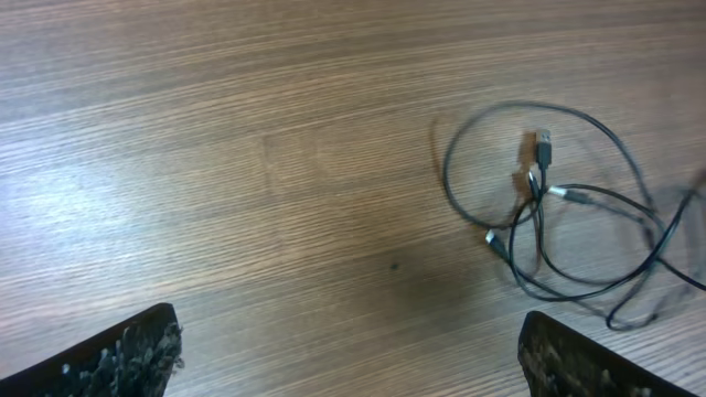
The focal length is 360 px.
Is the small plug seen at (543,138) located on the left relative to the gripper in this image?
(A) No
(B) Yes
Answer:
A
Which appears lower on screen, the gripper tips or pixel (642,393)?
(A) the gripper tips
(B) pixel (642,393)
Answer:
B
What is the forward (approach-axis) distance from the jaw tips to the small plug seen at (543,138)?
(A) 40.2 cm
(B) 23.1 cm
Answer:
B
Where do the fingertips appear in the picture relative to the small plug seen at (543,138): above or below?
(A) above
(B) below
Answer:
B
